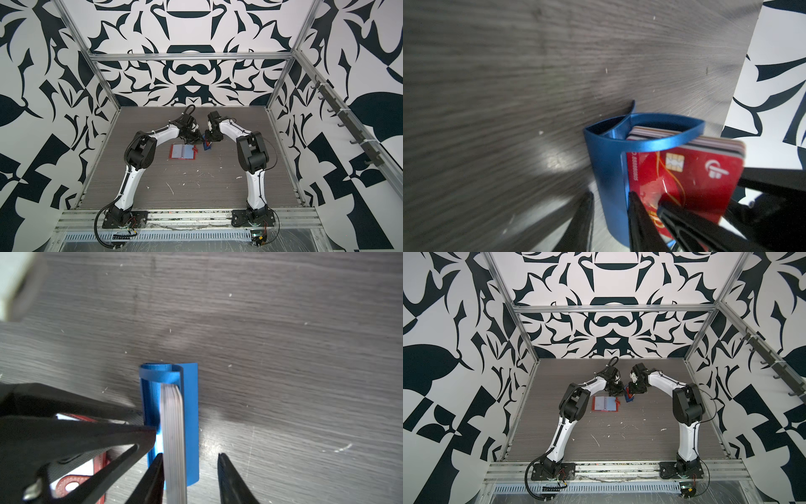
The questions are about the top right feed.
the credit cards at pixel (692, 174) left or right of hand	right
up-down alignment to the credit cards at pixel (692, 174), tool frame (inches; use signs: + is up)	1.2
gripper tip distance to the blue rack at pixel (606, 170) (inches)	1.1
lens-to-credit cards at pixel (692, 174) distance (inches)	2.9
